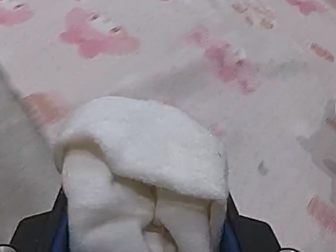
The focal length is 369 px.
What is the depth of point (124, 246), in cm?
8.7
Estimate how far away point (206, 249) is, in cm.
9.0
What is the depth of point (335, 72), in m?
0.315
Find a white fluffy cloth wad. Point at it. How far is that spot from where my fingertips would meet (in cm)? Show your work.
Where the fingertips would meet: pixel (143, 189), depth ≈ 13.1 cm
White fluffy cloth wad: pixel (147, 211), depth ≈ 9.2 cm
Ahead = object depth − fingertip depth = 9.2 − 13.1 = -3.9 cm
Right of the fingertips ≈ 0.1 cm
Down from the fingertips ≈ -0.4 cm
Distance = √(ahead² + right² + down²) = √((-3.9)² + 0.1² + (-0.4)²) = 3.9 cm
